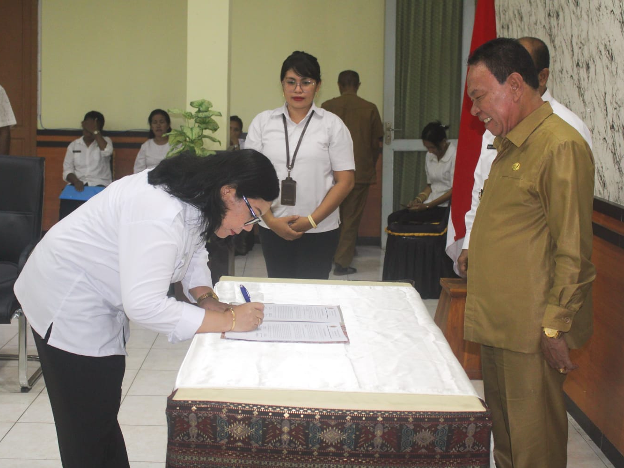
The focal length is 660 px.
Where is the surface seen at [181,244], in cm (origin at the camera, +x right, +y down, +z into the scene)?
(-30, 3, 151)

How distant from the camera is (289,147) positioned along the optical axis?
2927mm

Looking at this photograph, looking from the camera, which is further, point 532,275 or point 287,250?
point 287,250

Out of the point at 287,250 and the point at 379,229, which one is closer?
the point at 287,250

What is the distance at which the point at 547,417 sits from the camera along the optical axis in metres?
1.94

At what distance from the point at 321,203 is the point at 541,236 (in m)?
1.24

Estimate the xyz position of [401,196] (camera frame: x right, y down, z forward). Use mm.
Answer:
(889, -368, 6505)

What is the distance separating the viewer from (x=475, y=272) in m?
1.98

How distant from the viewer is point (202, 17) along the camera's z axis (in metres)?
4.25

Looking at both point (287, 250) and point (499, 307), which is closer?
point (499, 307)

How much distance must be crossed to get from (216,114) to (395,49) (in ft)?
9.19

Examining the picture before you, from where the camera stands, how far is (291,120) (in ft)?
9.67

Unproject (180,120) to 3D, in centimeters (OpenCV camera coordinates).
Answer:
(-135, -117, 671)

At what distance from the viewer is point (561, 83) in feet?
10.3

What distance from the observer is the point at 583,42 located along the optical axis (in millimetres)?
2864

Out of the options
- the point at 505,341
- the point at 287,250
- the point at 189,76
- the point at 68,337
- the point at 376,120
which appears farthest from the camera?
the point at 376,120

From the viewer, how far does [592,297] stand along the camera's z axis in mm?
2657

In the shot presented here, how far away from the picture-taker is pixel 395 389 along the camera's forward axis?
1.46 m

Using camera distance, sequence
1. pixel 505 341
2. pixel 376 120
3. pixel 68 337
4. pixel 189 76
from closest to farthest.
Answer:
pixel 68 337 < pixel 505 341 < pixel 189 76 < pixel 376 120

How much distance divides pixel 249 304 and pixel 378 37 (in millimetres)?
5408

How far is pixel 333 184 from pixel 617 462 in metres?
1.58

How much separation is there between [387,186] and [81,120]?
3.27m

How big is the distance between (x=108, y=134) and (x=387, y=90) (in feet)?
9.49
